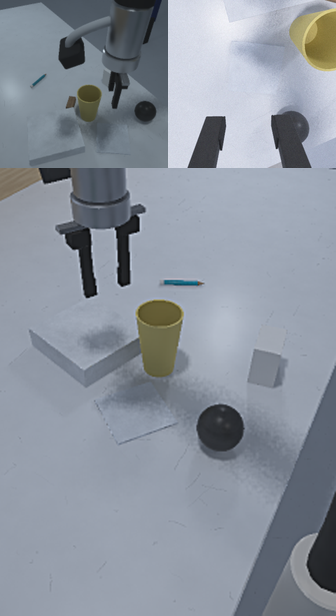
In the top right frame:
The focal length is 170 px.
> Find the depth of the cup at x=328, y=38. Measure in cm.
The depth is 26.7 centimetres.
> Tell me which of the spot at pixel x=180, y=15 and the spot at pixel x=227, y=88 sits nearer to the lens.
The spot at pixel x=180, y=15 is the nearer one.
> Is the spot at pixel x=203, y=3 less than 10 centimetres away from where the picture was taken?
Nope
